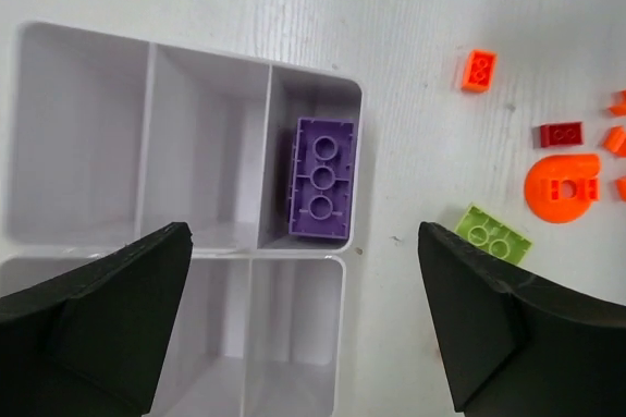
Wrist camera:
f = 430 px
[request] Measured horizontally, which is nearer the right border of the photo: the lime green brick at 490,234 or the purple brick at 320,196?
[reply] The lime green brick
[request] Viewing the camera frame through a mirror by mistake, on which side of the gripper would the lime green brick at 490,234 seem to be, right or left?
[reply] Left
